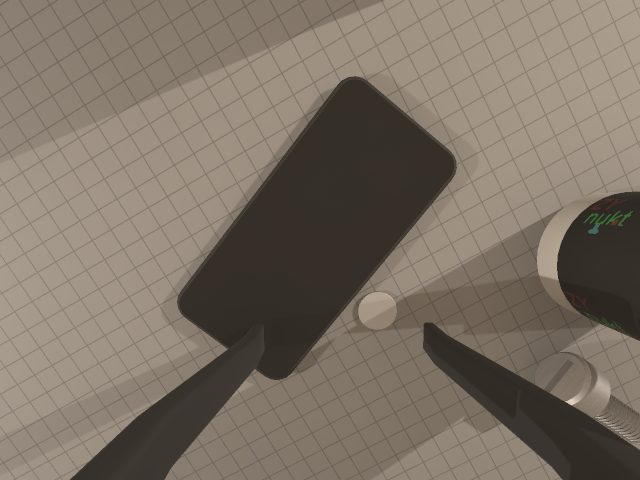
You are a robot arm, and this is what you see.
[INFO] line length the coin @ (377, 310) to the phone @ (318, 226): 0.058 m
[INFO] viewer distance to the bolt @ (587, 393): 0.151 m
[INFO] the phone @ (318, 226) depth estimate: 0.164 m
